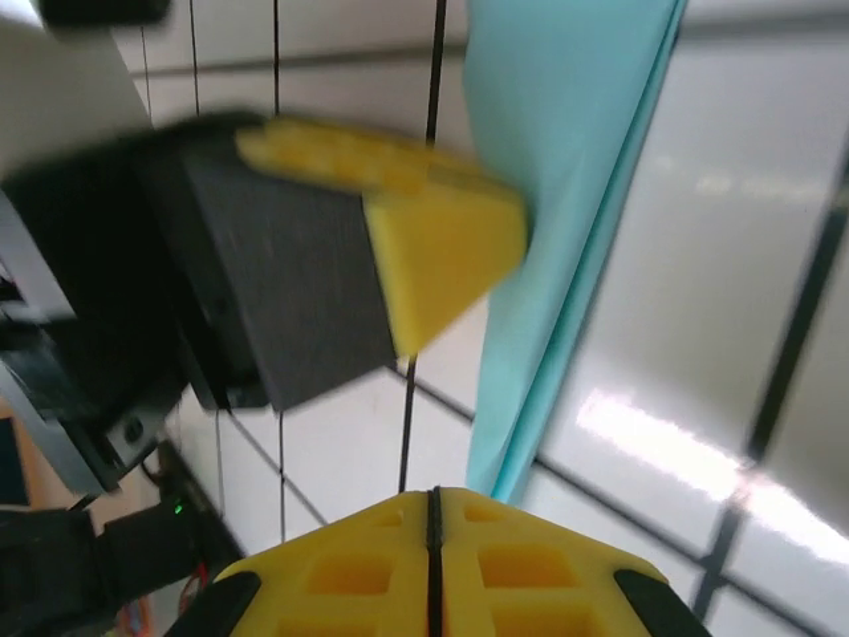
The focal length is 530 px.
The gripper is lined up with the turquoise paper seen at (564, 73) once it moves 1.1 inches right and 2.8 inches up.
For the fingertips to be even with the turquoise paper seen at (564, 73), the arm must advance 2.3 inches.
